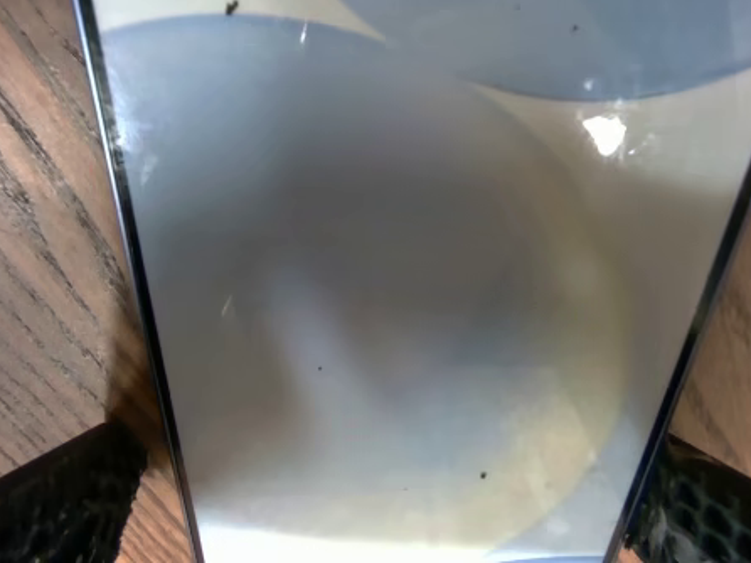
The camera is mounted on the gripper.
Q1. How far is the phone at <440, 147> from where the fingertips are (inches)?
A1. 2.2 in.

